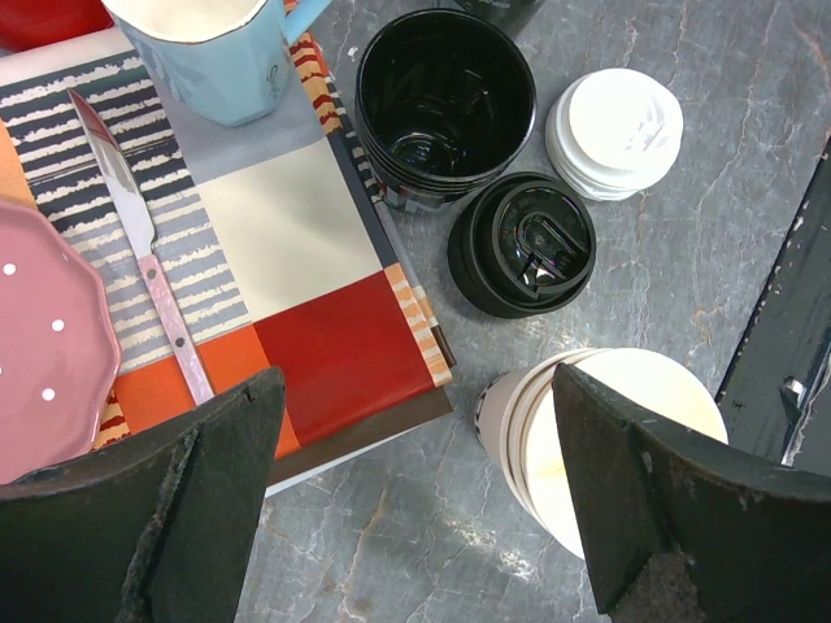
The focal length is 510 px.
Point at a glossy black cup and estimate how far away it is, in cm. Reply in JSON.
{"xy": [446, 91], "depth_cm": 29.9}
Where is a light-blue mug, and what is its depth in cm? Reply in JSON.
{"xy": [217, 52], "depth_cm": 24.1}
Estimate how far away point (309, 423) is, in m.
0.321
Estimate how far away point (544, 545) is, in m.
0.342
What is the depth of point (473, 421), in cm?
34.4
